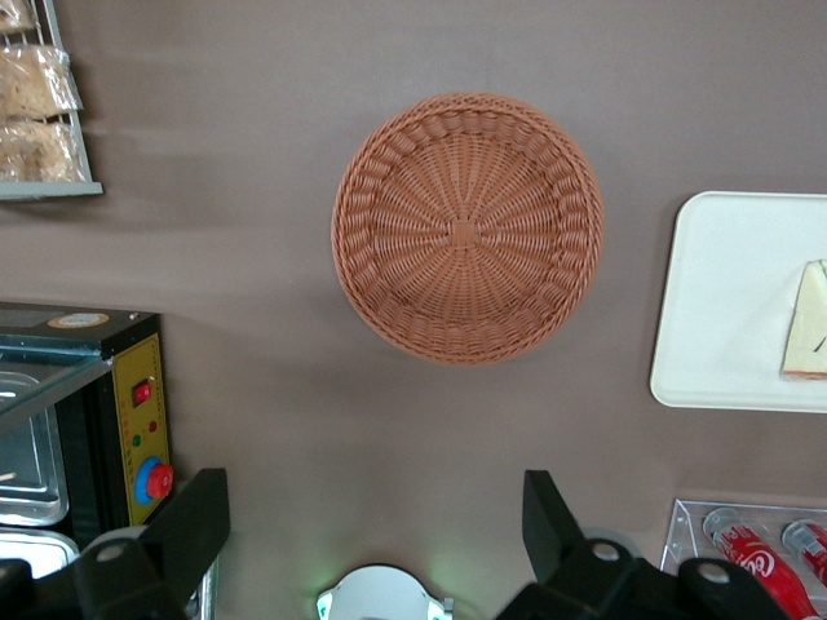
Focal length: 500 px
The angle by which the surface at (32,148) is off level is 5 degrees.
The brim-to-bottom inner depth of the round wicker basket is 4.5 centimetres.
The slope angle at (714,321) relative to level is 0 degrees.
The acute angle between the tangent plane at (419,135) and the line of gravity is 35 degrees.
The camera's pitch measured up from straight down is 15 degrees.
